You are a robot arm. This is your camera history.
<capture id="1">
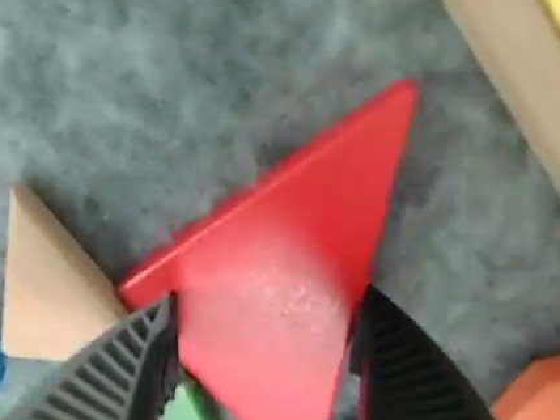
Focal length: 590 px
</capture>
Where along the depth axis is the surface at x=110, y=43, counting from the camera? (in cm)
9.8 centimetres
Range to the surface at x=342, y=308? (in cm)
12.1 centimetres
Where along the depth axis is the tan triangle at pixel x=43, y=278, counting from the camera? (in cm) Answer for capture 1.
11.1 centimetres
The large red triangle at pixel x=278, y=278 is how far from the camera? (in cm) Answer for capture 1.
11.7 centimetres
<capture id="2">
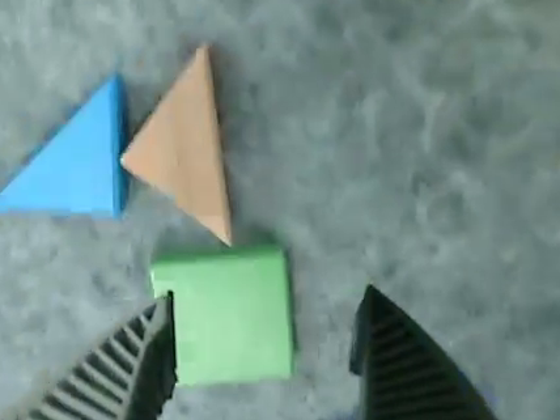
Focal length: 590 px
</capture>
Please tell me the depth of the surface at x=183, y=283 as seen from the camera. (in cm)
15.2 centimetres
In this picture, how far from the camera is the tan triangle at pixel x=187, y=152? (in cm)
14.4 centimetres
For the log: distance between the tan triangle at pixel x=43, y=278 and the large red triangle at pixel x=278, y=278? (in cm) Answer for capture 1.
4.6 centimetres
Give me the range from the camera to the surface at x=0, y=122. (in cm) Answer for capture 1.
10.1 centimetres
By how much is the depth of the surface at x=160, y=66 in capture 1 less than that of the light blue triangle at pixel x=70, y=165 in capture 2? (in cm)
4.5 centimetres
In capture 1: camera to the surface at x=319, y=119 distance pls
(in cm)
10.7 centimetres
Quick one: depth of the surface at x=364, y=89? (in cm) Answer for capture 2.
14.9 centimetres
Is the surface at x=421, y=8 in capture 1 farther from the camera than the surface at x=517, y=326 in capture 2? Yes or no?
No
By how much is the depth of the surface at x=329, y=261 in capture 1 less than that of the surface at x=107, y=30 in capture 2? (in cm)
3.0 centimetres
